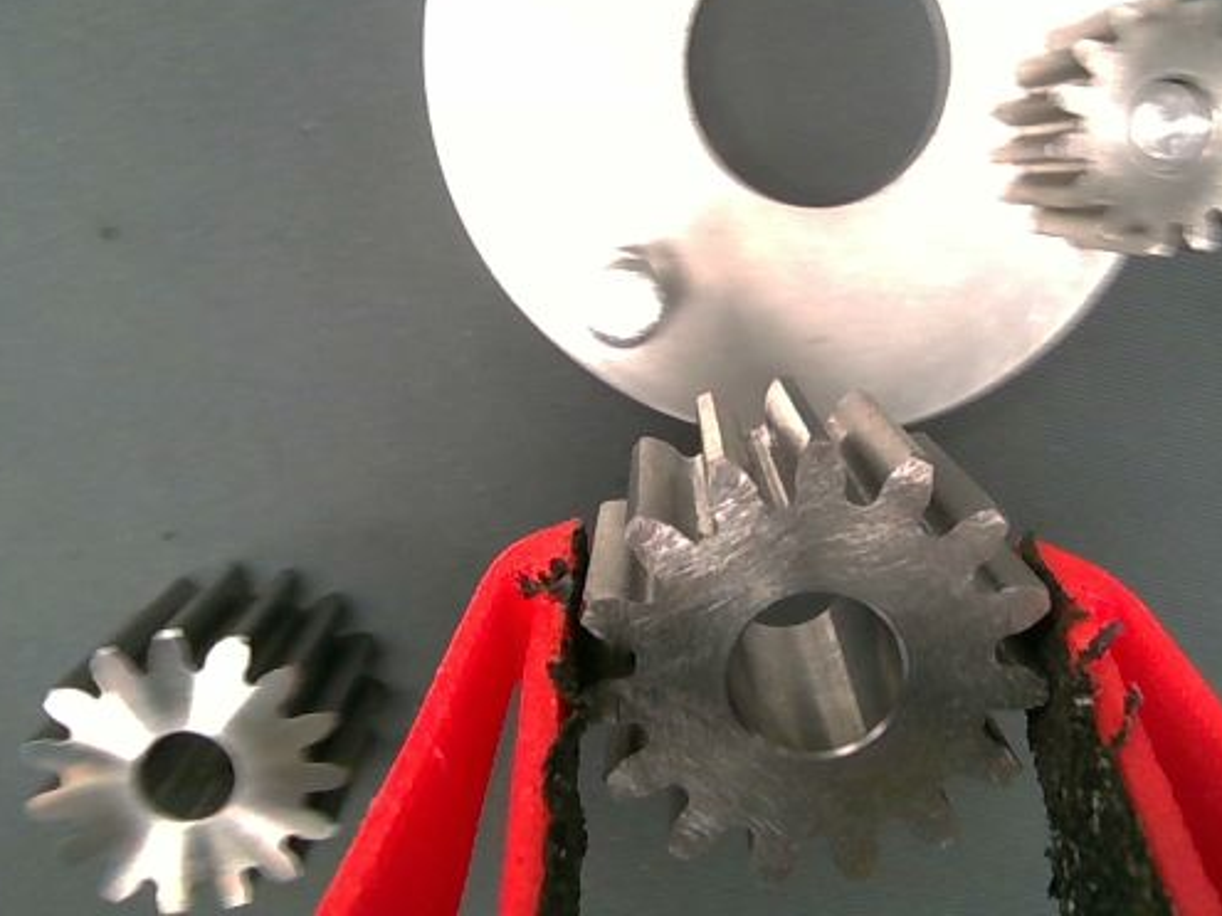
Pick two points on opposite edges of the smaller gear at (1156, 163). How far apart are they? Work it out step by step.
True span ~ 4.2 cm
Opposite edges: (1113, 11), (1181, 248)
Span in the image = sqrt((1181 - 1113)**2 + (248 - 11)**2) = 247 px
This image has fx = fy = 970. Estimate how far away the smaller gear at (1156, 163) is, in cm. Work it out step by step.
Depth = focal length * true span / span in the image = 970 * 4.2 / 247 = 16.5 cm
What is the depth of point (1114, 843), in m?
0.070
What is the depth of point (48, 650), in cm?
18.3
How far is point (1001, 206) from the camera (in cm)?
18.3
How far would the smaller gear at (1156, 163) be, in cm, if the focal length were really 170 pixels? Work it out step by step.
Depth = focal length * true span / span in the image = 170 * 4.2 / 247 = 2.9 cm
